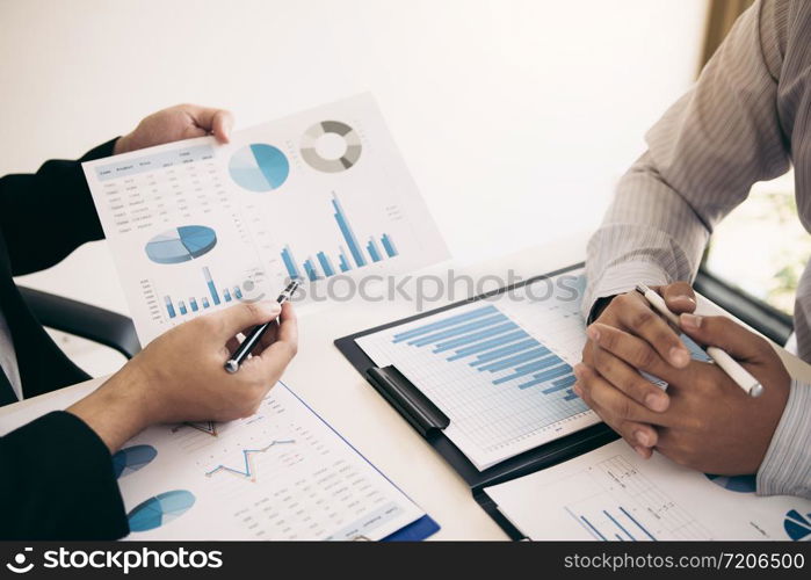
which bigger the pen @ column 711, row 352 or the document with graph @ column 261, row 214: The document with graph.
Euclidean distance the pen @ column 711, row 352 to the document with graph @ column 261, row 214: 44 cm.
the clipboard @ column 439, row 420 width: 20 cm.
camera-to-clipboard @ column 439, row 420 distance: 83 cm.
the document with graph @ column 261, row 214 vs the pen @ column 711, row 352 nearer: The pen.
